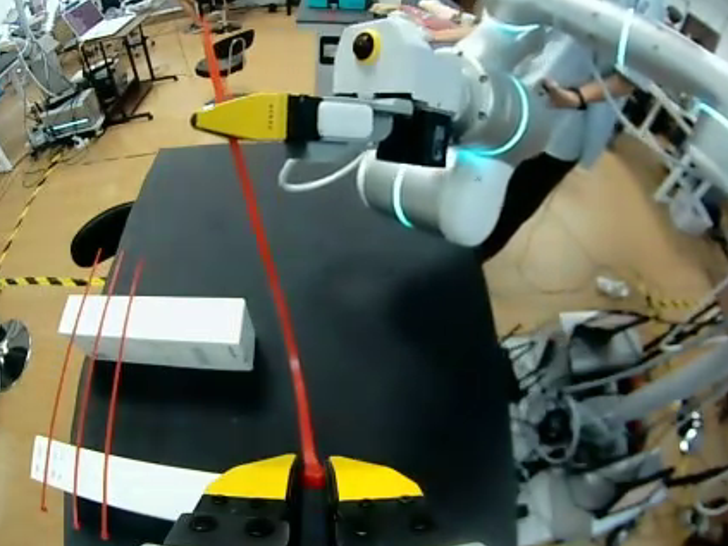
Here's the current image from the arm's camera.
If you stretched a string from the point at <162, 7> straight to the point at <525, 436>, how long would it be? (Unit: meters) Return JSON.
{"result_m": 5.550}
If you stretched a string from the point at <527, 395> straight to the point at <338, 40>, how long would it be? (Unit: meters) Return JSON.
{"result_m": 1.655}
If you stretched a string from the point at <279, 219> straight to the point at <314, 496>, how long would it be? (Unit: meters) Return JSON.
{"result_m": 0.476}
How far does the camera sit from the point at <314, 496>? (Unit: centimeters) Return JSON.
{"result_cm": 41.4}
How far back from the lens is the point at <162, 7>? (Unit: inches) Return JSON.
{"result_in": 128.6}
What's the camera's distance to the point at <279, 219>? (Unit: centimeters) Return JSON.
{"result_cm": 66.1}
